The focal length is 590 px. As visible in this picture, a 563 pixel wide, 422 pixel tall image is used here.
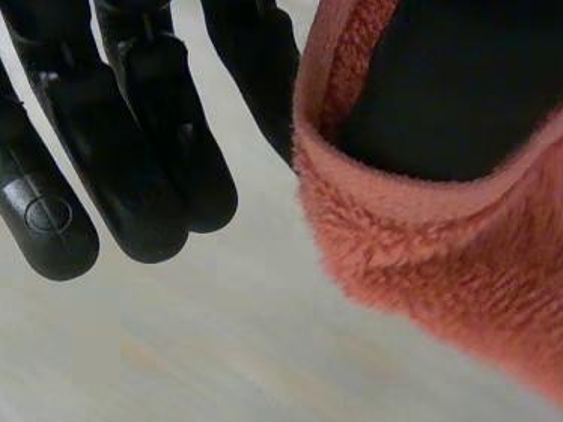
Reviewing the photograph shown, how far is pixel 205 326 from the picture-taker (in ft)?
1.75

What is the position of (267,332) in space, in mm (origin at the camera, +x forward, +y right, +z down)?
(525, -13, 109)

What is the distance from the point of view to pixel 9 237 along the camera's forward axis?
0.58m

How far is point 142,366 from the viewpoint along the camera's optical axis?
1.731 ft

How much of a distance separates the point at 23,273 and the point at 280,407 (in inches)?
11.25

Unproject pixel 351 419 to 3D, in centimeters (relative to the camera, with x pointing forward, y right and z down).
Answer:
(49.7, 5.9, 17.8)

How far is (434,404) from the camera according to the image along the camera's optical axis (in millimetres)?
493

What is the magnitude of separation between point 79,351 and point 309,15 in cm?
39.5

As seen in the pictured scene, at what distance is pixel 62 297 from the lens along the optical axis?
1.817 ft

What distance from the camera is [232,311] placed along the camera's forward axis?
0.53 metres

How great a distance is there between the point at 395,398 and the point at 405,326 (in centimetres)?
6.2

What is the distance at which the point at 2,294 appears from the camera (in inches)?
22.09

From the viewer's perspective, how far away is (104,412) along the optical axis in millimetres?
520

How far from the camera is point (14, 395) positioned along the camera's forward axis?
1.747ft

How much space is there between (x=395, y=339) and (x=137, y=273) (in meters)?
0.24

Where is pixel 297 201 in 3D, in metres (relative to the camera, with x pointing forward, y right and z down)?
(0.553, 0.013, -0.008)
